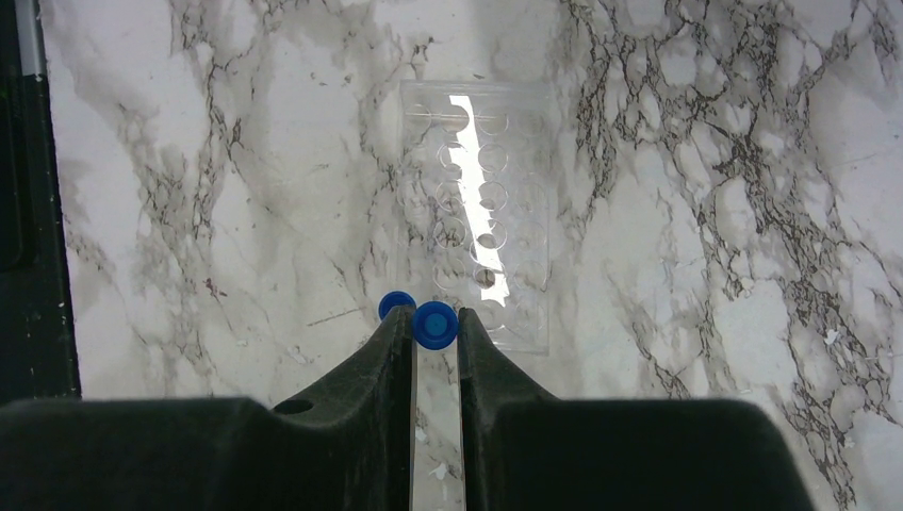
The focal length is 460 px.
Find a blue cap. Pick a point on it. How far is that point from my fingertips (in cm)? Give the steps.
Where the fingertips would meet: pixel (437, 317), depth ≈ 14.9 cm
Blue cap: pixel (433, 314), depth ≈ 13.4 cm
Forward = object depth − fingertip depth = 13.4 − 14.9 = -1.5 cm
Right of the fingertips ≈ -0.1 cm
Down from the fingertips ≈ -0.3 cm
Distance = √(forward² + right² + down²) = √((-1.5)² + (-0.1)² + (-0.3)²) = 1.5 cm
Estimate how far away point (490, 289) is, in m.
0.249
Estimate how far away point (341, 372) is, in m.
0.092
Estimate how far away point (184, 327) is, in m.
0.245
